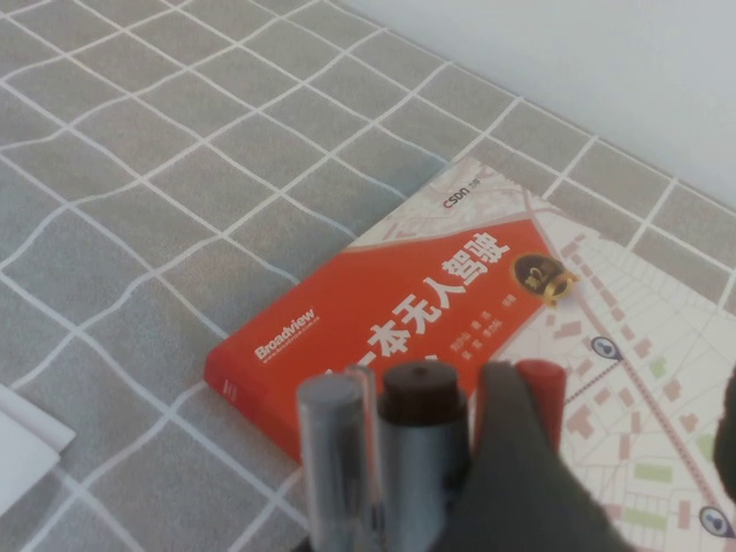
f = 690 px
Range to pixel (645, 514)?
0.229 m
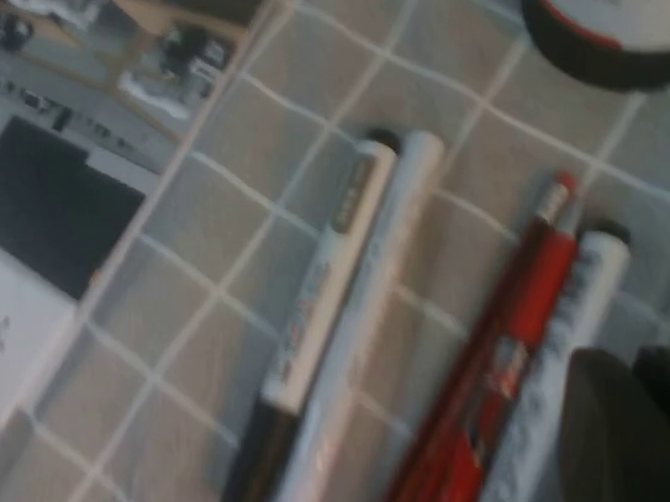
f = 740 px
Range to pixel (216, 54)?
0.313 m
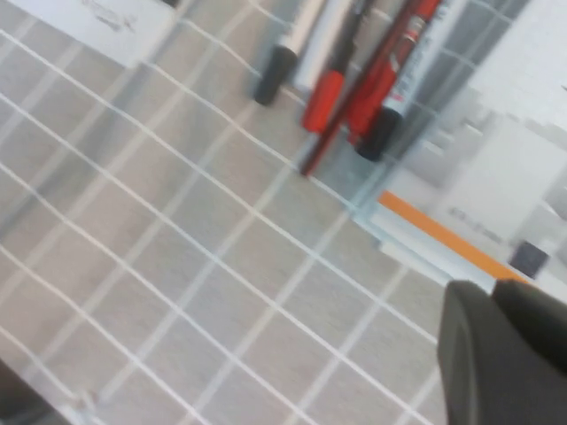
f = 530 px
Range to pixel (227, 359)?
0.314 m
